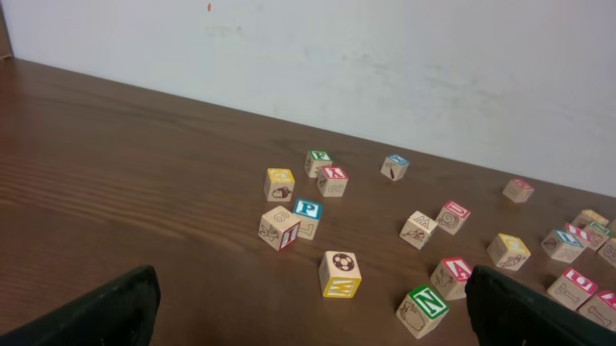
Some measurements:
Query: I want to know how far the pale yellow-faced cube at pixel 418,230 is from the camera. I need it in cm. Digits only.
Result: 36.9
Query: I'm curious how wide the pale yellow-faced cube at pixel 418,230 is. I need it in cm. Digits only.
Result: 3.0
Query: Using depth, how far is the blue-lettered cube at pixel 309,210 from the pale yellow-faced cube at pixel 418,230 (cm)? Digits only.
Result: 13.4
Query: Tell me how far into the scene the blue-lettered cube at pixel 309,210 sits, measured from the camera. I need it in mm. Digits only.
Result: 344
